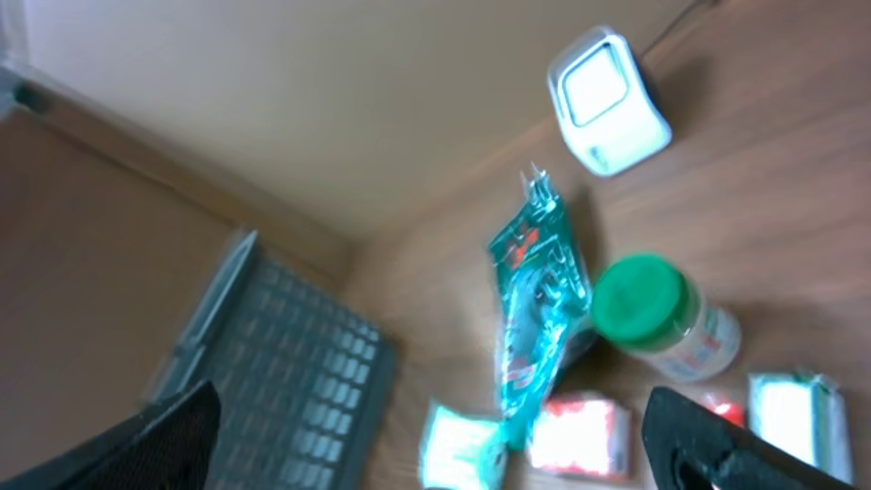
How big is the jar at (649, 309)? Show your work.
True size ≈ 10.3 cm
Edge pixels: (603, 274), (726, 367)
Apparent size = √((726 - 603)² + (367 - 274)²) = 154 px
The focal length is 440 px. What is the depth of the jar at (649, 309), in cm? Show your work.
Depth = focal length · true size / apparent size = 440 · 10.3 / 154 = 29.4 cm
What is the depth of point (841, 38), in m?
0.36
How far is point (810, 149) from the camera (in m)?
0.34
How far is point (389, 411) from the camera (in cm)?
63.3
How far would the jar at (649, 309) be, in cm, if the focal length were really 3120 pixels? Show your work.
Depth = focal length · true size / apparent size = 3120 · 10.3 / 154 = 208.7 cm
